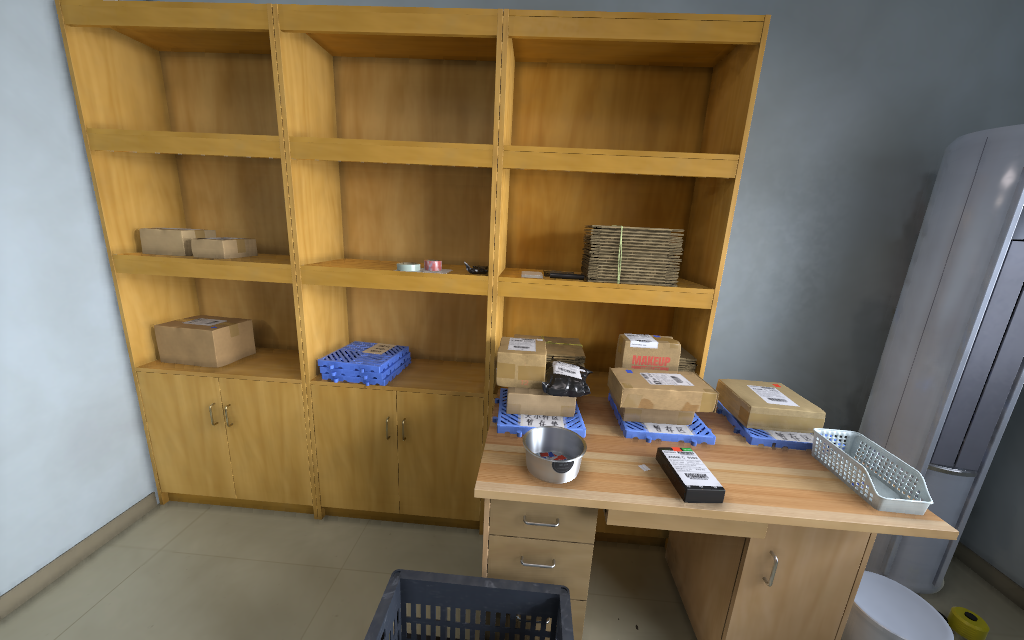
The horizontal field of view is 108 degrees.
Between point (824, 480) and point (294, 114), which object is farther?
point (294, 114)

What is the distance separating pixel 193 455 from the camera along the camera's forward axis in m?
1.751

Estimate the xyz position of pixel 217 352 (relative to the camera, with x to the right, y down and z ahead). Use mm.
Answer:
(-1335, 147, 1683)

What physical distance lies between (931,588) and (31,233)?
12.347 ft

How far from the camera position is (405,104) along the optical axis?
1.658 m

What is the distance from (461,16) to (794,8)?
1.351m

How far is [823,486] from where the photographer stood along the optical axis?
1045 mm

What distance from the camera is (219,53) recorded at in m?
1.657

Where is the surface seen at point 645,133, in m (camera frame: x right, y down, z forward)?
(0.584, -0.816, 1.624)

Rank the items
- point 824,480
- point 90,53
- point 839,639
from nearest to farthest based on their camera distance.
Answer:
point 824,480, point 839,639, point 90,53

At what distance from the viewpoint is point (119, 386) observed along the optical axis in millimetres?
1627

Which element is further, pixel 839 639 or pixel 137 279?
pixel 137 279

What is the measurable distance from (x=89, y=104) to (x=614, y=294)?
2.153 meters

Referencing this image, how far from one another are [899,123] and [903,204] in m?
0.341

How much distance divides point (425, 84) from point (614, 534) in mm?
2218

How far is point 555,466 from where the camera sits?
38.43 inches

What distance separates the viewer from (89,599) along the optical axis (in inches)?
54.06

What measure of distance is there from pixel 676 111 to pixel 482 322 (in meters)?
1.280

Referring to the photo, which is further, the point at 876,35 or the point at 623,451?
the point at 876,35

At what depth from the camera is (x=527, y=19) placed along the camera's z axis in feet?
4.090

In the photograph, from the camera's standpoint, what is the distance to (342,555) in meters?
1.606

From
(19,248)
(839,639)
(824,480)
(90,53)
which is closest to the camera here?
(824,480)

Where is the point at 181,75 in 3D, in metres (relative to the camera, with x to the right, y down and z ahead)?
(-1.504, -1.113, 1.689)
